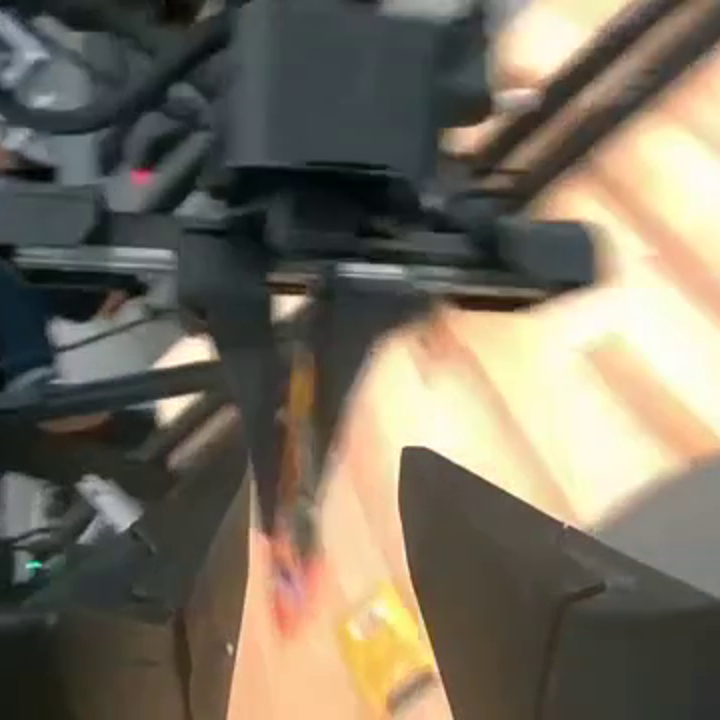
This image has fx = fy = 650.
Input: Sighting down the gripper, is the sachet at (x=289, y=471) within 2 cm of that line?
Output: Nope.
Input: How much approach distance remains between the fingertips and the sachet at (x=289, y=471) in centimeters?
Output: About 6.5 cm.
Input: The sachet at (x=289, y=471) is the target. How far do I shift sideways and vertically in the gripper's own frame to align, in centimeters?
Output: 0.5 cm left, 3.7 cm down.
